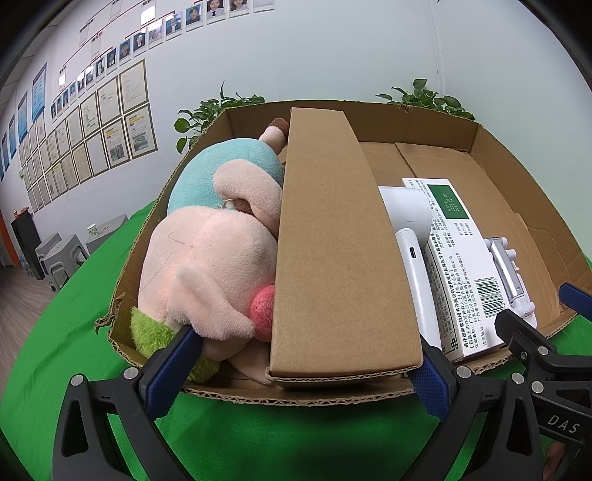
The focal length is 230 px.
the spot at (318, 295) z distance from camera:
8.6 centimeters.
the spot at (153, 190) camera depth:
128.2 centimeters.
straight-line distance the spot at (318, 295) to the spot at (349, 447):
12.1 centimeters.
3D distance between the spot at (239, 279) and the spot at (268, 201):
4.4 centimeters.
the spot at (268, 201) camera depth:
11.8 centimeters.
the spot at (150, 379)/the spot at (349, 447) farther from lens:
The spot at (349, 447).
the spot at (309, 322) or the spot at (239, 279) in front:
The spot at (309, 322).
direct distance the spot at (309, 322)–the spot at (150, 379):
6.6 centimeters.
